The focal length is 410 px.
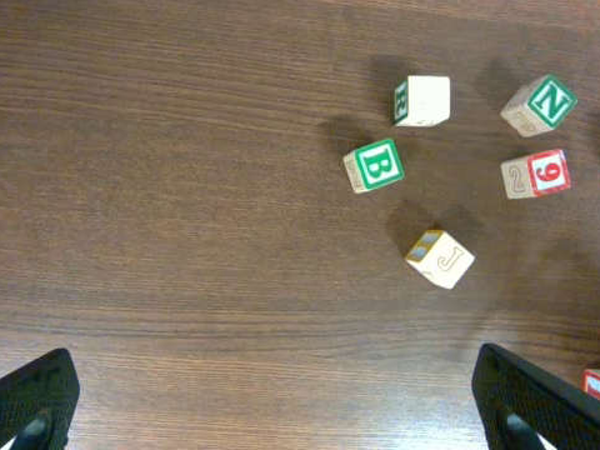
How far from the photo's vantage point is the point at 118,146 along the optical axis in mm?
296

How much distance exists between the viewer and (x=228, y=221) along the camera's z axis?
307 millimetres

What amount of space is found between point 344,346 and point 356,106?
18.8 centimetres

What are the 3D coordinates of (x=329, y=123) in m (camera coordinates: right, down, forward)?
(0.022, -0.079, 0.316)

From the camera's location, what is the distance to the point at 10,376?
7.3 cm

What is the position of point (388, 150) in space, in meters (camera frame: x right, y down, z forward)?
(0.062, -0.052, 0.290)

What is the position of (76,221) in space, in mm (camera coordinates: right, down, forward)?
(-166, -2, 293)

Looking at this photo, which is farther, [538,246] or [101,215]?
[538,246]

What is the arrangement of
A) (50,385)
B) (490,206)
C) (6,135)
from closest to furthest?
(50,385) < (6,135) < (490,206)

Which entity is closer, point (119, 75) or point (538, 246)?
point (119, 75)

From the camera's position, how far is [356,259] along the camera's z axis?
0.32 metres

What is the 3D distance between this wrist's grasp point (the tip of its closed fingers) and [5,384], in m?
0.05

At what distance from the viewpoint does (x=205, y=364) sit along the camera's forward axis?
0.31 meters

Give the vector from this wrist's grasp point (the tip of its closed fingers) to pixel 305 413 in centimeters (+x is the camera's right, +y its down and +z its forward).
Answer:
(1.0, 11.3, 22.1)

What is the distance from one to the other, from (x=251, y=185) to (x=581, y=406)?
261 mm

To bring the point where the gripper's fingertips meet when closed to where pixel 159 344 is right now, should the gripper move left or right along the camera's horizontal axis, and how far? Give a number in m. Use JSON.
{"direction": "left", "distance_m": 0.101}

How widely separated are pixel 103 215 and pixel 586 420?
0.30 m

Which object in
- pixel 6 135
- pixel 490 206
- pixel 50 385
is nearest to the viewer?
pixel 50 385

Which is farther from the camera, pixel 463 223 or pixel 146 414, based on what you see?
pixel 463 223

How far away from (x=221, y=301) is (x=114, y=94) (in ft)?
0.58

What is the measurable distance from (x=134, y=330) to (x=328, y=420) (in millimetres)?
165

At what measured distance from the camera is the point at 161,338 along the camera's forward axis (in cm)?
30.2

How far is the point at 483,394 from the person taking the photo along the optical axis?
0.09 meters

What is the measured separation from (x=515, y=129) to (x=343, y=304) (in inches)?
7.79

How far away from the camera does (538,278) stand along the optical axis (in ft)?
1.11

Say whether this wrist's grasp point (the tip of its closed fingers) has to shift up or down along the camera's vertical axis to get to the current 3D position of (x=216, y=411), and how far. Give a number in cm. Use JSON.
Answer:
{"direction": "down", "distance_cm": 11.0}

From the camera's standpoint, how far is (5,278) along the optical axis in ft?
0.94
